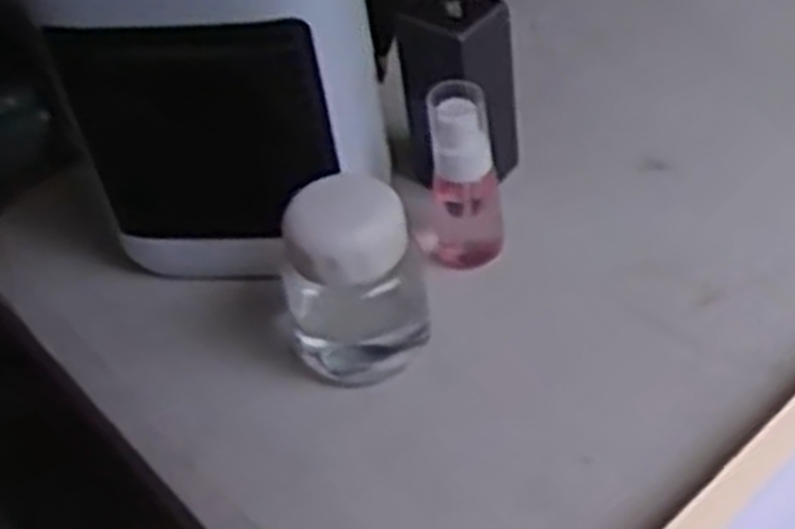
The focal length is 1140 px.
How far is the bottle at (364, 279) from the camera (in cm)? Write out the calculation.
Edge pixels: (352, 173), (352, 386)
True size ≈ 11.5 cm
Size in the image = 386 - 173 = 213 px
Distance from the camera = focal length * true size / size in the image = 1140 * 11.5 / 213 = 61.5 cm
